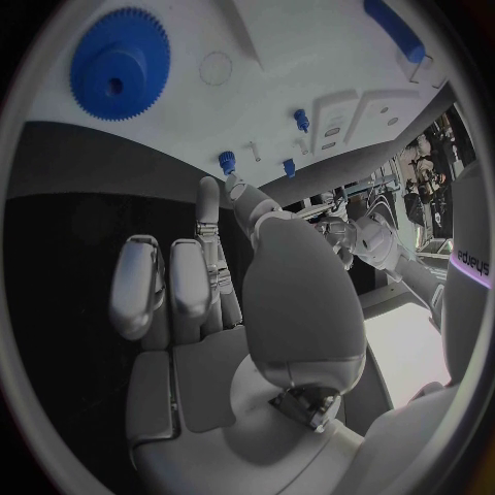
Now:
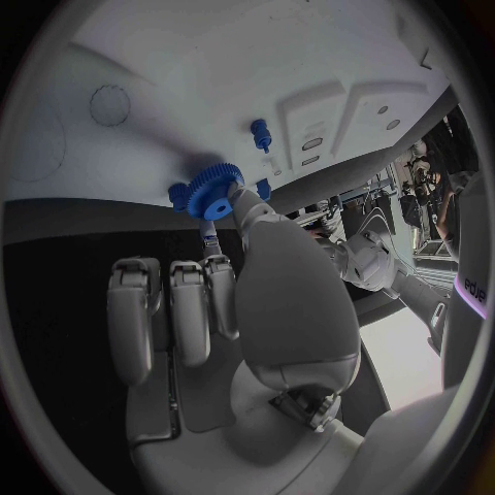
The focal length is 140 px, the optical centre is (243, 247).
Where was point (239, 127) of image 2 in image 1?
[287, 113]
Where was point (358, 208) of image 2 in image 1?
[362, 202]
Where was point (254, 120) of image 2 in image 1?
[298, 109]
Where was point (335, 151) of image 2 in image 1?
[347, 139]
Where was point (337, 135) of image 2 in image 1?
[350, 127]
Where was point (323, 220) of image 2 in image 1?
[328, 213]
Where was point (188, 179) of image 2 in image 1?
[237, 148]
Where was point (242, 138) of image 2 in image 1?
[287, 122]
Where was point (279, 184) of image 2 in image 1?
[302, 165]
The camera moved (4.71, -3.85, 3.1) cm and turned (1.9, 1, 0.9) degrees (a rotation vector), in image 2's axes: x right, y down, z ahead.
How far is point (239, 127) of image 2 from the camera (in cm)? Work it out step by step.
Same point in image 1: (287, 113)
Lens distortion: too large to triangulate
Depth ~ 9.4 cm
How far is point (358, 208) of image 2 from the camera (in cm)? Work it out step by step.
Same point in image 1: (362, 202)
Lens distortion: too large to triangulate
Depth ~ 104.1 cm
